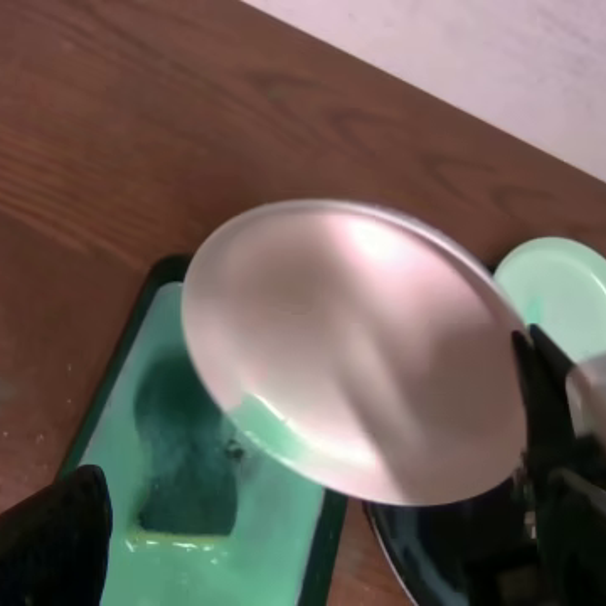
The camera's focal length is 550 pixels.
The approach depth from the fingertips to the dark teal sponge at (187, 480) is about 22 centimetres.
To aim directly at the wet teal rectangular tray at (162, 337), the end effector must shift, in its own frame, down.
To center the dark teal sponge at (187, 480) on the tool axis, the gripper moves 10 centimetres left and 21 centimetres down.
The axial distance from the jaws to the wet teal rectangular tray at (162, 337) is 29 centimetres.
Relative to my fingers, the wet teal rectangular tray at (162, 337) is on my left.
